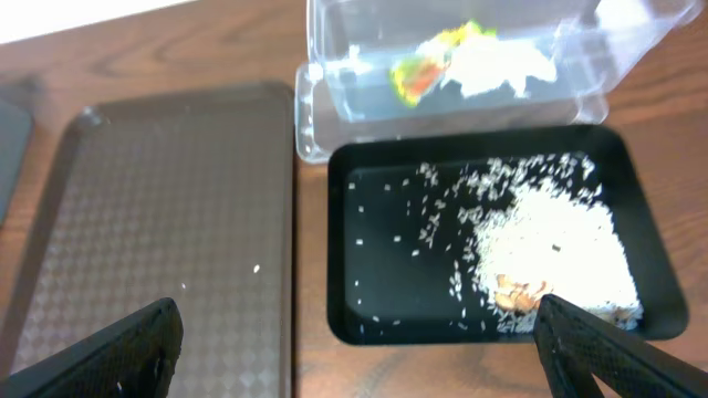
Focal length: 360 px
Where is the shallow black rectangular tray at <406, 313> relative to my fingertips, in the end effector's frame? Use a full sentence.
The hand-frame displacement from the fingertips to the shallow black rectangular tray at <406, 313> is 4.9 cm right, 15.8 cm down and 17.9 cm forward.
